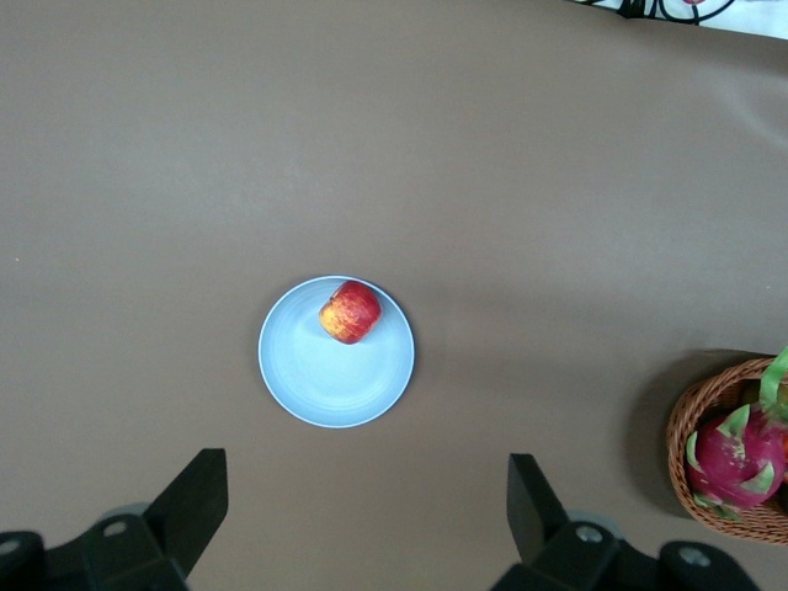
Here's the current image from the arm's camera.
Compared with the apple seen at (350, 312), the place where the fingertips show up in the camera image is lower.
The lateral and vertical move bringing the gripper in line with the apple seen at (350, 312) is 5 cm to the left and 1 cm up.
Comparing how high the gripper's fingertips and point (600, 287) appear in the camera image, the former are lower.
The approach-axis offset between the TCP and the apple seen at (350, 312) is 39 cm.
